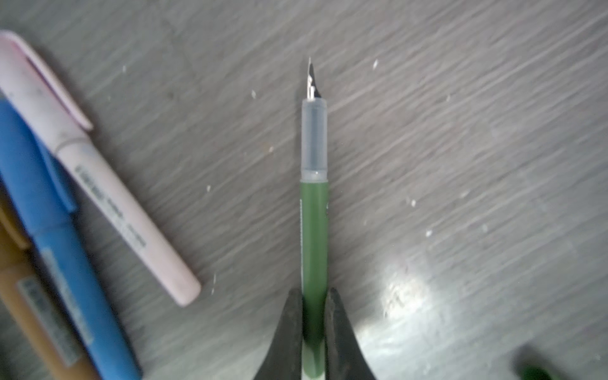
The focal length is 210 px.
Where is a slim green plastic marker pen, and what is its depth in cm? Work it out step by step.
Pixel: (313, 182)
Edge pixels: (300, 218), (328, 218)
Span in the image = 328 - 300 = 28 px
True span ~ 1.1 cm
Distance from the camera = focal length * true span / span in the image = 210 * 1.1 / 28 = 8.3 cm
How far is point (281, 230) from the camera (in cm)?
9.3
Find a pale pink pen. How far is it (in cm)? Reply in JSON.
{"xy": [68, 122], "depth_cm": 8.6}
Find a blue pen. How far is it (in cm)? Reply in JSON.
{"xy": [58, 246], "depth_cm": 8.8}
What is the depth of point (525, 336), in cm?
9.1
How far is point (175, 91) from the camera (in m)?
0.091
